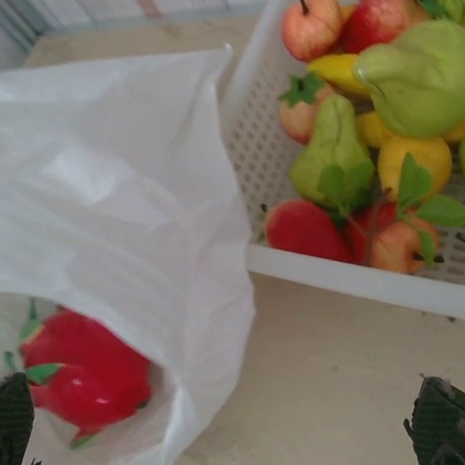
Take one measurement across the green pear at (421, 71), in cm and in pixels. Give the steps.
Actual size ≈ 7.0 cm
Edge pixels: (402, 33), (450, 129)
Size in the image = √((450 - 402)² + (129 - 33)²) = 107 px
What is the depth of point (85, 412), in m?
0.316
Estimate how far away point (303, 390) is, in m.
0.329
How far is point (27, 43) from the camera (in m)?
0.828
